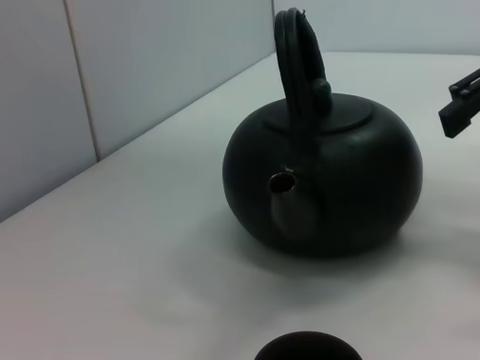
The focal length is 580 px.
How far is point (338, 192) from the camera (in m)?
0.339
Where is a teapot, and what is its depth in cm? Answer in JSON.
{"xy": [330, 174], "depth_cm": 33.9}
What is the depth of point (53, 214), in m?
0.479
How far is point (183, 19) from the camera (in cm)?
66.2
